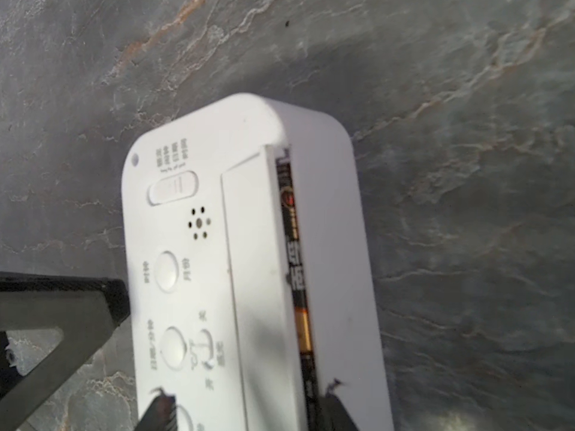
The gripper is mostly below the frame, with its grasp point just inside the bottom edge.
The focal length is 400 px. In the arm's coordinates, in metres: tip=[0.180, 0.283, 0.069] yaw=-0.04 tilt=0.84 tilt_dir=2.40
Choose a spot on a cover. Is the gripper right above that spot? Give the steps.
Cover: pixel (255, 278)
Going straight down, the gripper lands at: (248, 419)
Offset right in the picture ≈ 0.001 m
Offset up in the picture ≈ 0.031 m
Picture right, in the arm's axes = (cos(yaw), sin(yaw)) = (cos(-0.04), sin(-0.04)) = (0.999, -0.040)
Picture up, in the arm's axes = (-sin(yaw), cos(yaw)) = (0.040, 0.999)
Move = offset right · picture right + offset up · picture up = 0.001 · (0.999, -0.040) + 0.031 · (0.040, 0.999) = (0.002, 0.031) m
Goal = tip + move = (0.180, 0.283) + (0.002, 0.031) = (0.182, 0.314) m
Length of the move = √(0.002² + 0.031²) = 0.031 m
Lined up (within 0.02 m)? 0.031 ≥ 0.02, so no
